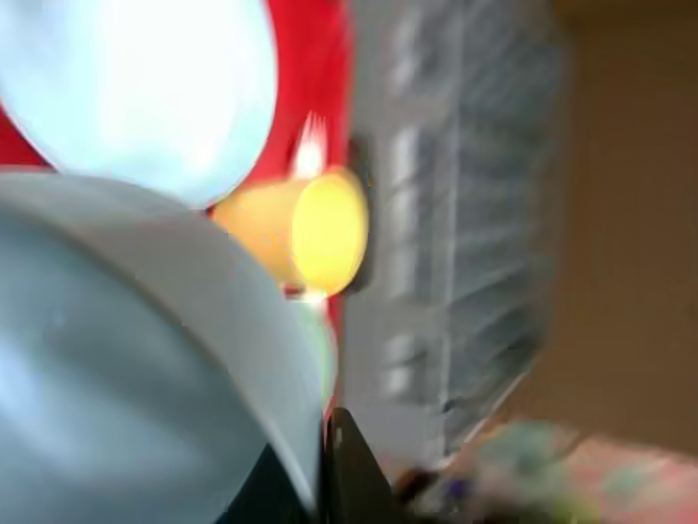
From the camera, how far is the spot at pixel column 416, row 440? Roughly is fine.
The depth is 18 in.
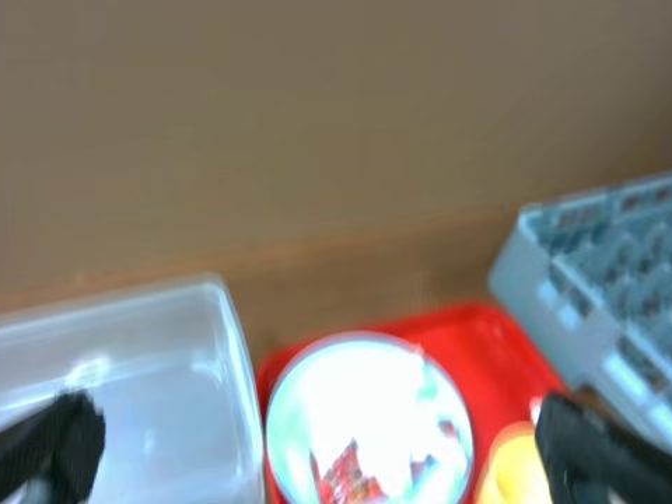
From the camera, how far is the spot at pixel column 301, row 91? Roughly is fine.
The depth is 18 in.
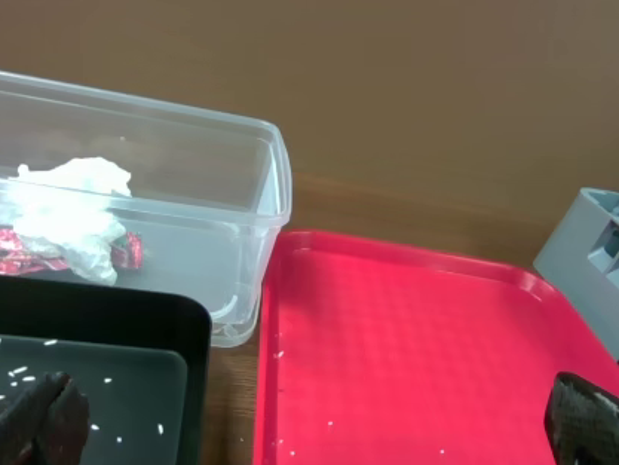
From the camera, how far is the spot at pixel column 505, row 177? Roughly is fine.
The depth is 26 in.
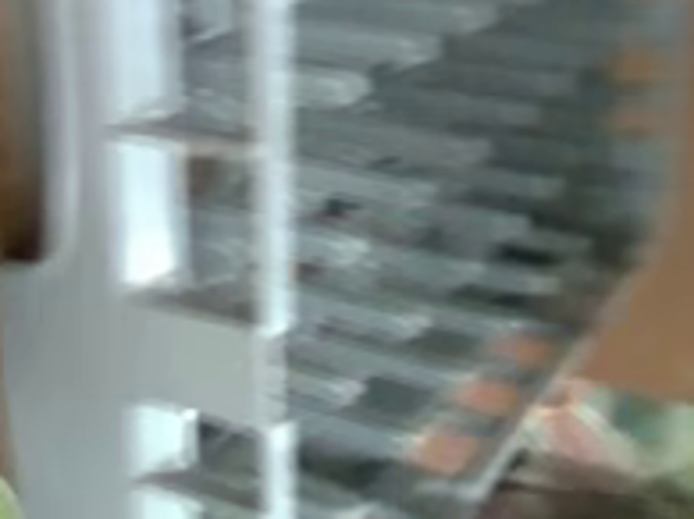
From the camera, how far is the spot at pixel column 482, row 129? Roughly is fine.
The depth is 23 in.
